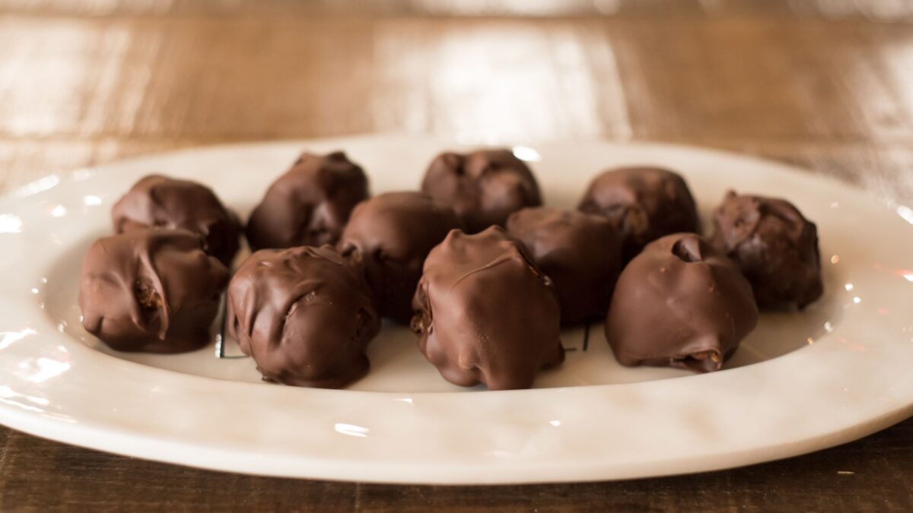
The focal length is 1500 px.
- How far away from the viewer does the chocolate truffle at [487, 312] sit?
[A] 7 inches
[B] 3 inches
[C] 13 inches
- C
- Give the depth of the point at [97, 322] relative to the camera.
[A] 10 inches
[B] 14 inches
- B
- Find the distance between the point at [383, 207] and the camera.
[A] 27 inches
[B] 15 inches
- B
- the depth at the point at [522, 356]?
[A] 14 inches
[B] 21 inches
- A
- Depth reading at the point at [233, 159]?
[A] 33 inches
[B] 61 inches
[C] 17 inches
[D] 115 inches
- C
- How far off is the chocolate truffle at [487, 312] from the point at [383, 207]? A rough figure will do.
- 2 inches
